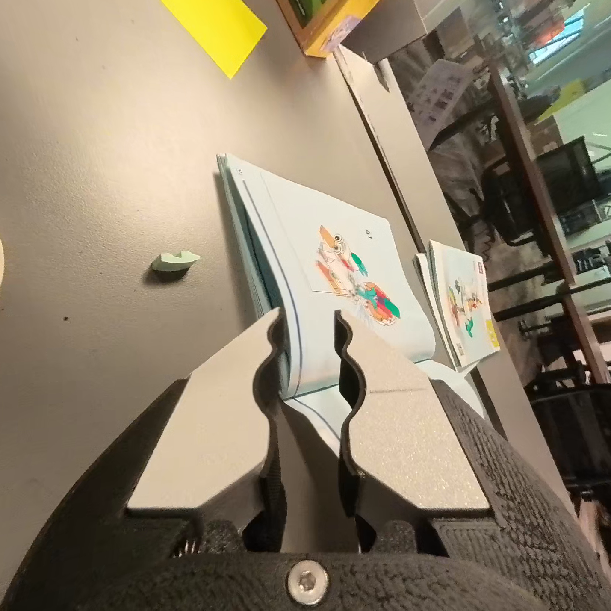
| the spot at pixel [495, 265]/the booklet near [345, 253] closer to camera | The booklet near [345, 253]. |
| camera-to-spot at pixel [515, 152] distance | 203.9 cm. |
| closer to camera (the spot at pixel [166, 462] vs the spot at pixel [547, 35]) | The spot at pixel [166, 462]. |
